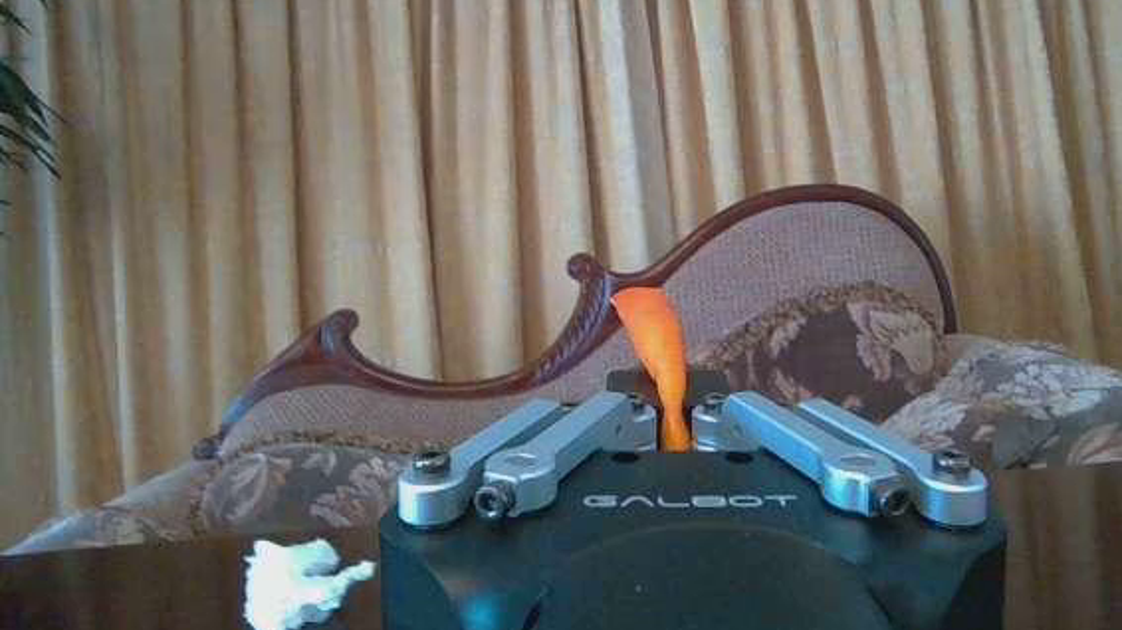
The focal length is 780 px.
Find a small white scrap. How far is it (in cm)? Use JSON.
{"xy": [298, 587], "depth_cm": 41.5}
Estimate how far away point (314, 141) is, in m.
2.326
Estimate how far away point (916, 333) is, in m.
1.465
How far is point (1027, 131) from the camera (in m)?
2.302
